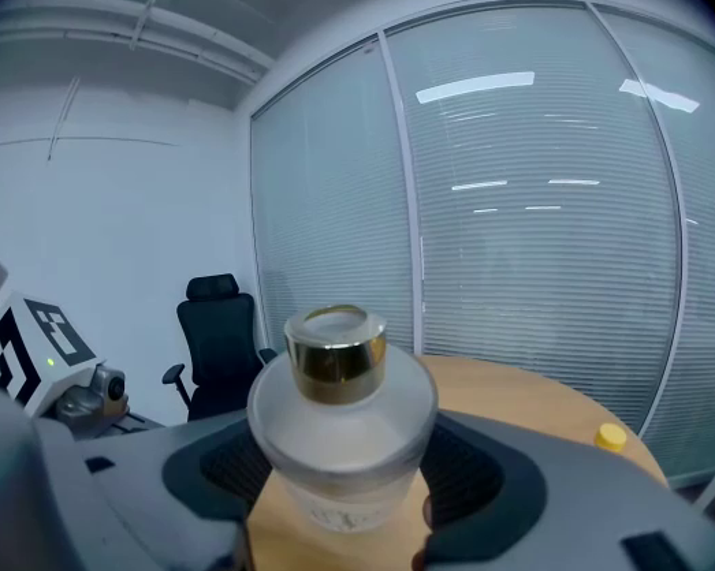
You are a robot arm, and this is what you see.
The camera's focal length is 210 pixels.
**Question:** Determine the distance from point (434,216) to point (231,405).
A) 82 cm B) 51 cm C) 132 cm
**Answer:** C) 132 cm

**Question:** Is it point (279,215) or point (438,265) that's farther from the camera?
A) point (279,215) B) point (438,265)
**Answer:** A) point (279,215)

**Question:** Give me the range from the camera to point (483,201).
A) 112 cm B) 189 cm C) 66 cm
**Answer:** C) 66 cm

**Question:** How far from the camera would you say point (231,370) is?
A) 181 cm B) 116 cm C) 282 cm
**Answer:** B) 116 cm

**Question:** Camera-to-point (394,155) range?
A) 203 cm B) 50 cm C) 80 cm D) 127 cm
**Answer:** C) 80 cm

**Question:** Depth estimate for point (231,405), please.
A) 88 cm B) 46 cm
**Answer:** A) 88 cm

**Question:** Where along the depth axis is point (434,216), counting from the camera?
A) 160 cm B) 76 cm
**Answer:** B) 76 cm

